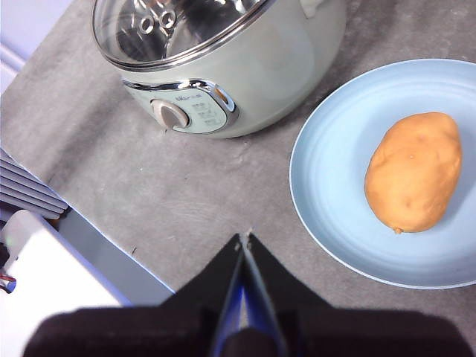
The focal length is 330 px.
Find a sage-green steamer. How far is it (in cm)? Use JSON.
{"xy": [253, 74], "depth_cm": 28.7}
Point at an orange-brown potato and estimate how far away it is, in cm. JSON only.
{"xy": [414, 181], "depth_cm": 23.3}
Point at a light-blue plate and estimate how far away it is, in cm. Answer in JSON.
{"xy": [335, 178], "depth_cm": 31.5}
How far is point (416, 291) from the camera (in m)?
0.256
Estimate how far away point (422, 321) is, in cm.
5.6
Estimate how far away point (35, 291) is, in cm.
42.0
